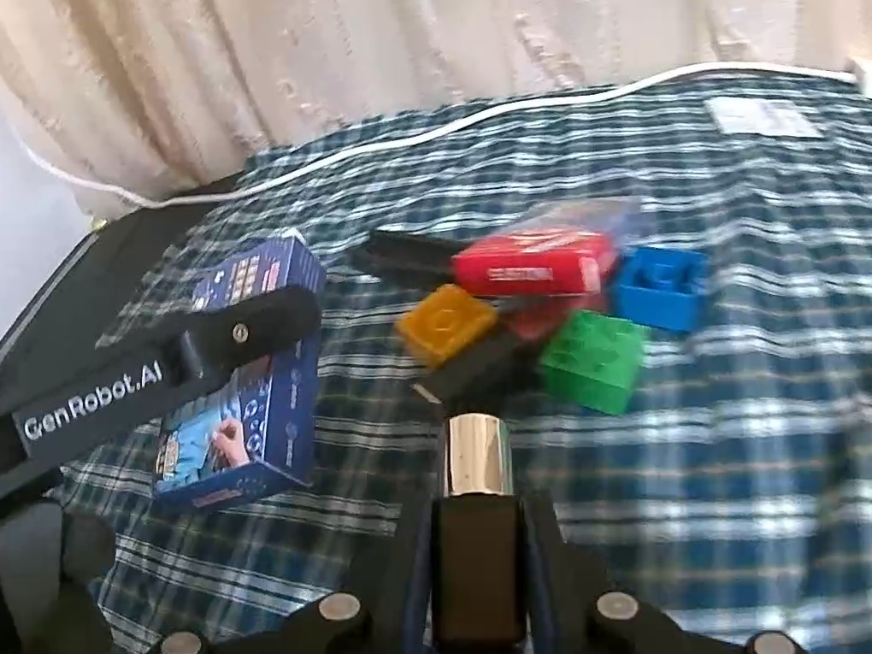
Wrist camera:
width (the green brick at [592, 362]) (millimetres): 35
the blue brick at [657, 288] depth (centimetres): 20.7
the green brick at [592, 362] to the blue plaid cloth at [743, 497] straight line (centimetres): 7.3
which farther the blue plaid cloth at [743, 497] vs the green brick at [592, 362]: green brick
